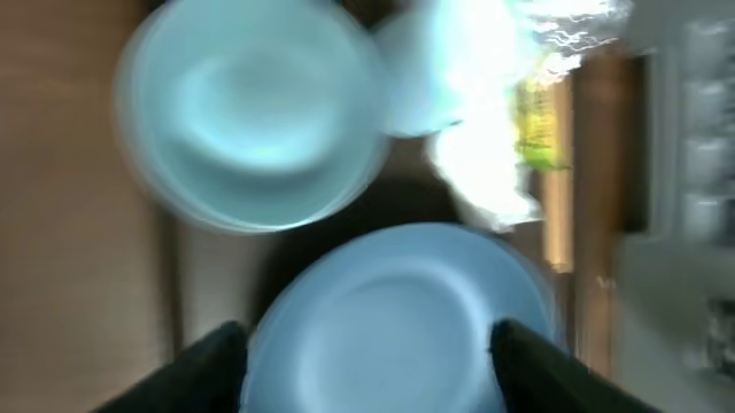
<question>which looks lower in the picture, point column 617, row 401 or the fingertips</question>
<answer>point column 617, row 401</answer>
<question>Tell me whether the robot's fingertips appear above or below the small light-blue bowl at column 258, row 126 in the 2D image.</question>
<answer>below</answer>
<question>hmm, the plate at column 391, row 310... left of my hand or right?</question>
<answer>right</answer>
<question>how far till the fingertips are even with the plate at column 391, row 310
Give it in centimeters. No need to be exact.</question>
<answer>13cm</answer>
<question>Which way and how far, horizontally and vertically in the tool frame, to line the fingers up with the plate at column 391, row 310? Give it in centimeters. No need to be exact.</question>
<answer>1cm to the right, 10cm down</answer>
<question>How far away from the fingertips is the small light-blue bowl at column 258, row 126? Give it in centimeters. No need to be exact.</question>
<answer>16cm</answer>
